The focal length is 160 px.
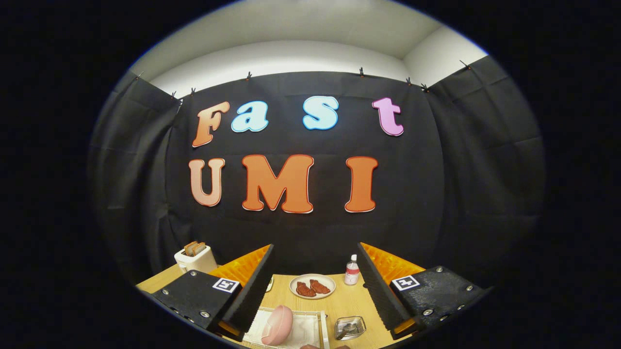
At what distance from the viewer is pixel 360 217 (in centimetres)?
71.0

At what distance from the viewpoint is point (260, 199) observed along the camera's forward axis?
0.711 m

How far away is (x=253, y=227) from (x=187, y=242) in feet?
1.876

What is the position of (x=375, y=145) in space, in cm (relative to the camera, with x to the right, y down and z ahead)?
(29.7, -20.2, 72.6)

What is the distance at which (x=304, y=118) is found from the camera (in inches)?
28.86

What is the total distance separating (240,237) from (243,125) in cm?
67.3

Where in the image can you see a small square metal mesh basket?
[351, 327]

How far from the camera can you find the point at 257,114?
735 millimetres

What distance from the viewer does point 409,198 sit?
2.353ft

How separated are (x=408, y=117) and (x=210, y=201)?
1.238m

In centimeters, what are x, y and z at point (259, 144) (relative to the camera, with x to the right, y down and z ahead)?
(-27.0, -20.2, 72.4)

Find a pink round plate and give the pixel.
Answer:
(278, 325)

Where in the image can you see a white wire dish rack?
(310, 323)

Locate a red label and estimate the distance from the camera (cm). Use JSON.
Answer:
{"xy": [351, 271], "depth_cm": 53.8}

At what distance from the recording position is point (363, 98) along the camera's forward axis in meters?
0.738

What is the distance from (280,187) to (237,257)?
20.66 inches

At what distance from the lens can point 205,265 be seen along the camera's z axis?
1.562 feet

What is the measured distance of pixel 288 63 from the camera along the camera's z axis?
82.9 centimetres

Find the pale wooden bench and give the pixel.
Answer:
(339, 303)

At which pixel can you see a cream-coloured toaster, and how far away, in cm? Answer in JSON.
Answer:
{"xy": [195, 259], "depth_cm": 42.4}
